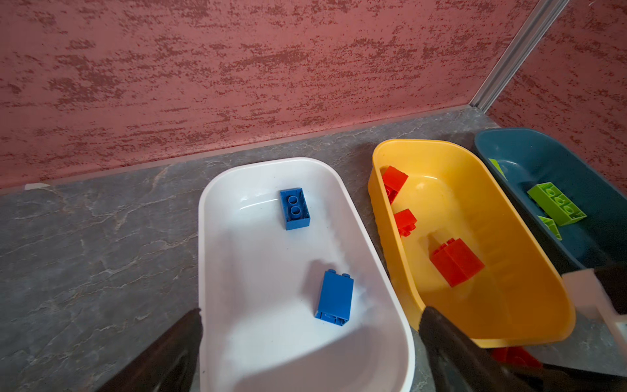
Vertically, in the gripper's view, how far is the white tub at (268, 347) from the jaws' center line? Give it in millimeters.
137 down

Would the gripper still be short of the white tub at (268, 347) after advancing 53 millimetres in the direction it points? Write 1 for yes and 0 for no.
1

Do we move right or left to line up with the white tub at (268, 347)?
left

Relative to the TCP, is the yellow tub at (510, 306) off to the right? Write 1 for yes and 0 for no.
1

Estimate how far from the lens the yellow tub at (510, 306) is. Give it in millimeters.
255

